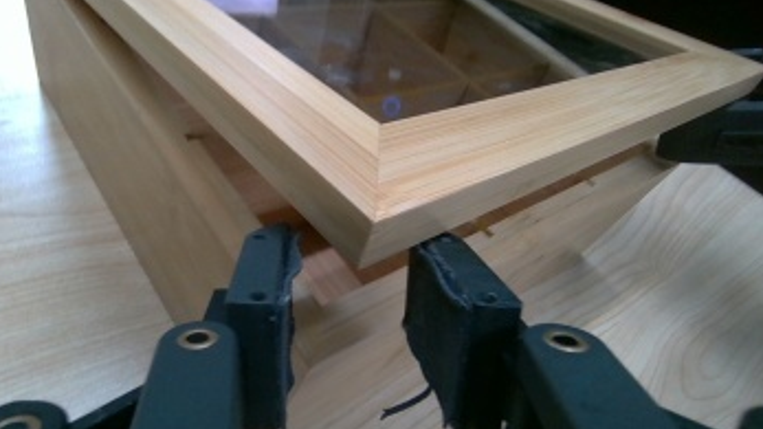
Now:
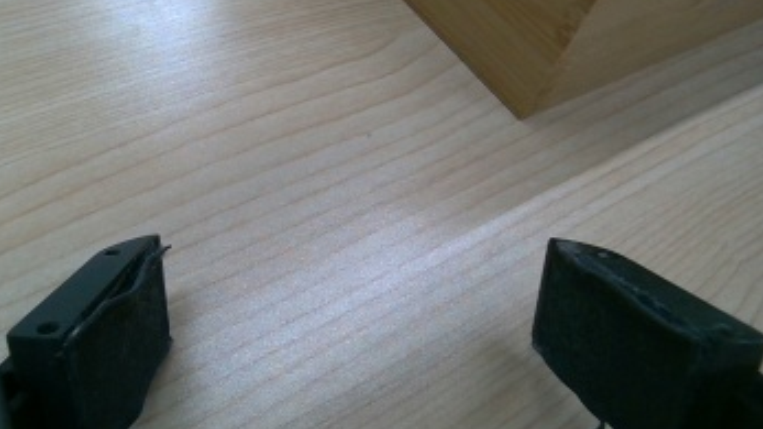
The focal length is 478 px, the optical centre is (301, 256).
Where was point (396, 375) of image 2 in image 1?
out of view
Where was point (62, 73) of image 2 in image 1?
out of view
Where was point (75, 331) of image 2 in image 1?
on the gripper
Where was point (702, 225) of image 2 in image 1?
out of view
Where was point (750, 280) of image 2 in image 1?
out of view
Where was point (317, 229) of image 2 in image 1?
out of view
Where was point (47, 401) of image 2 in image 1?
on the gripper
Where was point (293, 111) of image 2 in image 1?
out of view
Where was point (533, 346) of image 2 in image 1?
on the gripper
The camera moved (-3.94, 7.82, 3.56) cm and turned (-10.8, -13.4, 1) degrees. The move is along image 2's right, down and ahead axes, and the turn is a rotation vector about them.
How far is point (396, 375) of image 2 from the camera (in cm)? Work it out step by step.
In image 1: out of view, so can't triangulate
Depth by eye ≈ 10.4 cm
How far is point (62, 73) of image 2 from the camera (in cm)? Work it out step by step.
In image 1: out of view, so can't triangulate
Depth by eye ≈ 13.9 cm
